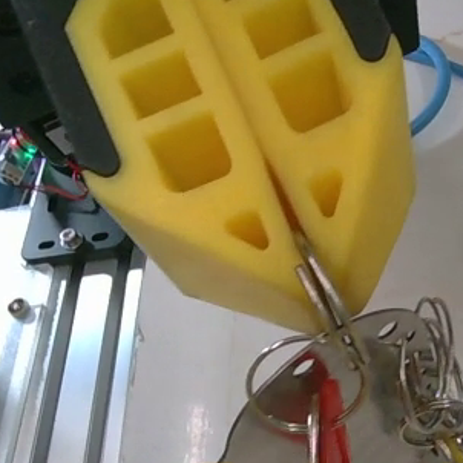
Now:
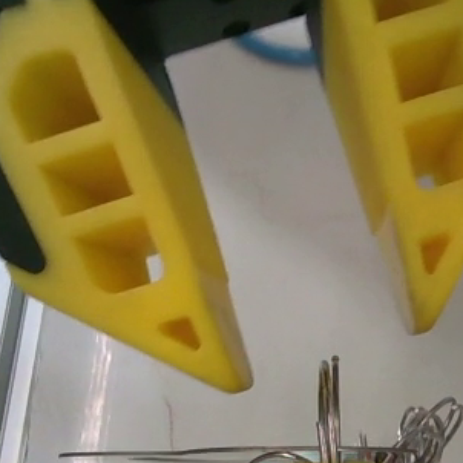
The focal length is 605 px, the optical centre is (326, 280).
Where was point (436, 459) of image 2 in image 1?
out of view
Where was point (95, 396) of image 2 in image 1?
out of view
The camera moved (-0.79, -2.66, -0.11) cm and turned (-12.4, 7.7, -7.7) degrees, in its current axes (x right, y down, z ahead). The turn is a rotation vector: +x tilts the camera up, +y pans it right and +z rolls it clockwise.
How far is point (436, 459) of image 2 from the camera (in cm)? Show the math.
In image 1: out of view, so can't triangulate
Estimated depth: about 26.4 cm
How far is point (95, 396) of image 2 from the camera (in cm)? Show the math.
In image 1: out of view, so can't triangulate
Estimated depth: about 28.3 cm
